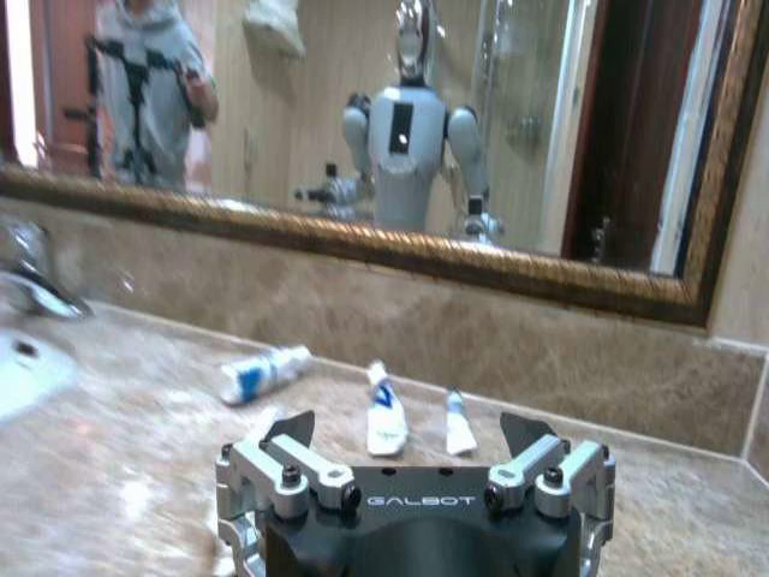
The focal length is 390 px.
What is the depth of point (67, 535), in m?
0.310
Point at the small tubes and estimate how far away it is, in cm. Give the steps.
Pixel: (386, 409)
Edges: (368, 408), (404, 408)
Apparent span = 404 - 368 = 36 px
True span ≈ 4.8 cm
Distance = focal length × true span / apparent span = 390 × 4.8 / 36 = 52.0 cm
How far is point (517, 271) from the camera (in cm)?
56.6
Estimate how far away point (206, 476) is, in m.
0.385
